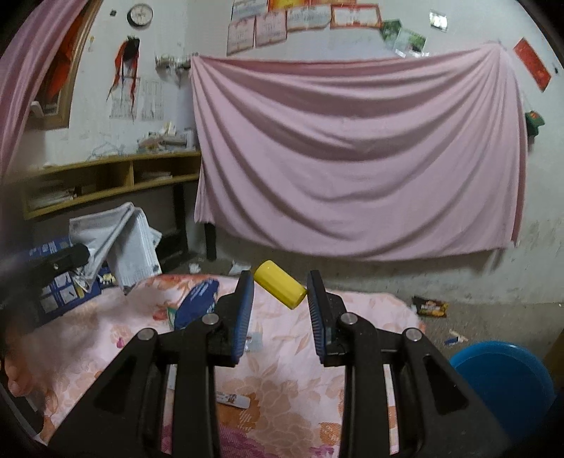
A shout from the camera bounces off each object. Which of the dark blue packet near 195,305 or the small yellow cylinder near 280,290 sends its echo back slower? the dark blue packet
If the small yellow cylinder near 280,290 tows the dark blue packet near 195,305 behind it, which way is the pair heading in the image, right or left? right
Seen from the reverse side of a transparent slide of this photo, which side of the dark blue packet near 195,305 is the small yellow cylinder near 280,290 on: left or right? left
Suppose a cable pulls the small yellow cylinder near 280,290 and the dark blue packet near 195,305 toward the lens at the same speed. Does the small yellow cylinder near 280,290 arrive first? yes
